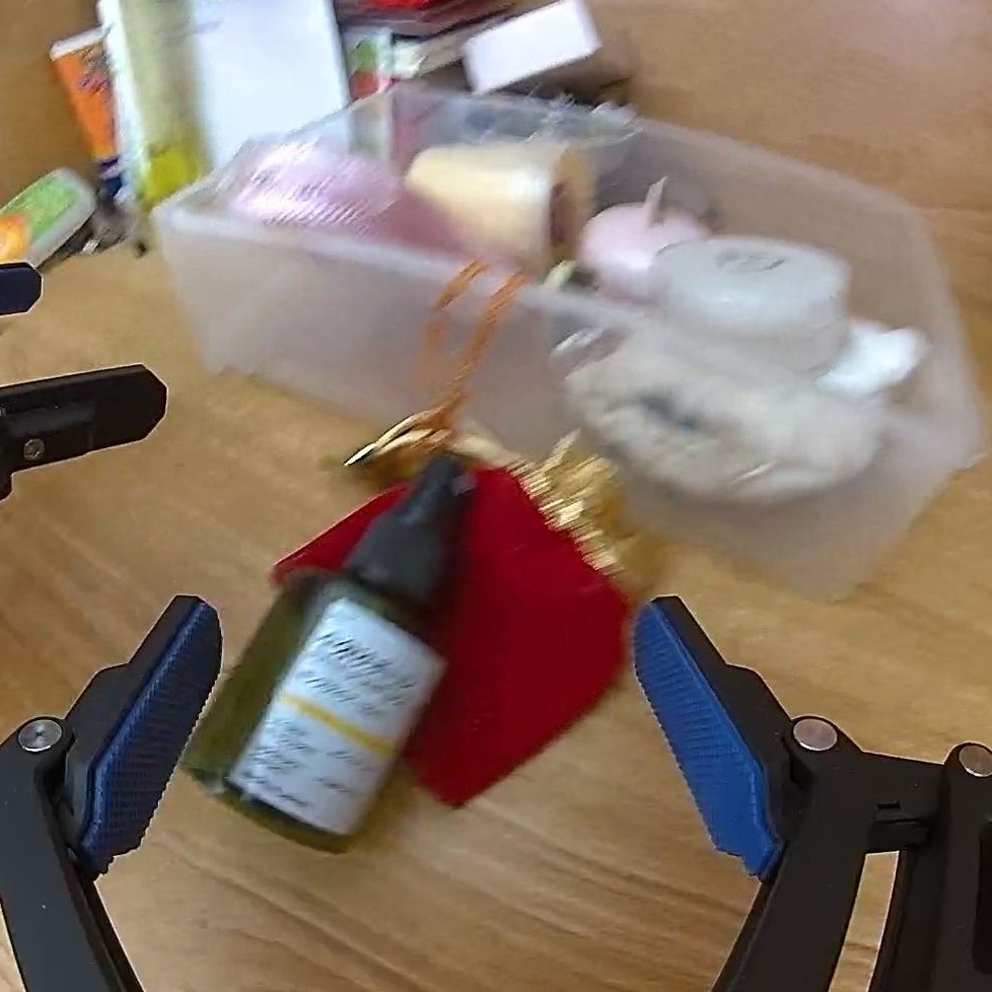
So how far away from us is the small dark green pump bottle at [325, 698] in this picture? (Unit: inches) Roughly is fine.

4 inches

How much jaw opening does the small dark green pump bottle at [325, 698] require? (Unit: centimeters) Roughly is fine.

4 centimeters

